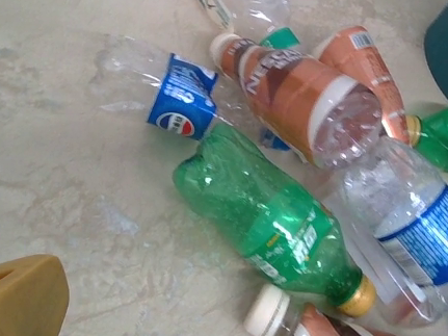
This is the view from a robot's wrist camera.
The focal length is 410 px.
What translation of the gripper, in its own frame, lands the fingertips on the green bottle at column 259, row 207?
left by 0.1 in, down by 3.4 in and forward by 5.2 in
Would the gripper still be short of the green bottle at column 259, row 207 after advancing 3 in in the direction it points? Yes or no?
yes
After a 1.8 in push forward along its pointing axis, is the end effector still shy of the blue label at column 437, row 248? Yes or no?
yes
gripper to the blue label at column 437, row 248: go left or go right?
right
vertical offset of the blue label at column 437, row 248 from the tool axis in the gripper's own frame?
down by 3.9 in
